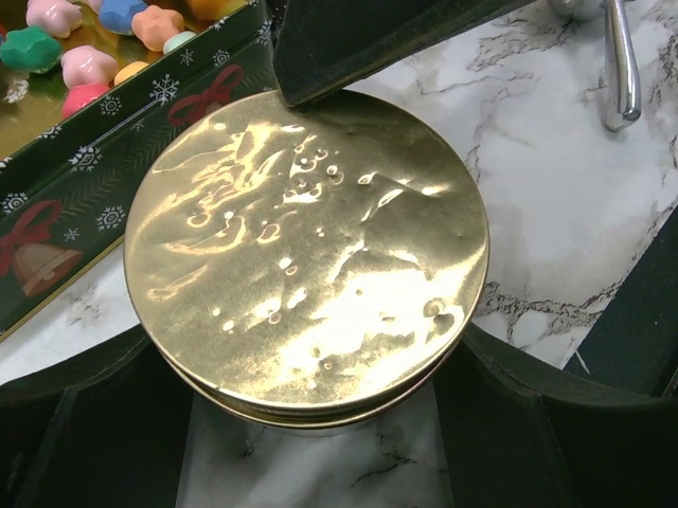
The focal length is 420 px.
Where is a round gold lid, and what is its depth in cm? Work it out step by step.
Location: (307, 251)
Edge pixels: (125, 251), (487, 251)
Span in pixels = 487 − 125 = 362 px
True span ≈ 7.9 cm
Distance = focal length × true span / span in pixels = 420 × 7.9 / 362 = 9.2 cm
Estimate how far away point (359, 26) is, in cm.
8.6
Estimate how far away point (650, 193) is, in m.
0.182
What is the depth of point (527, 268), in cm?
16.4
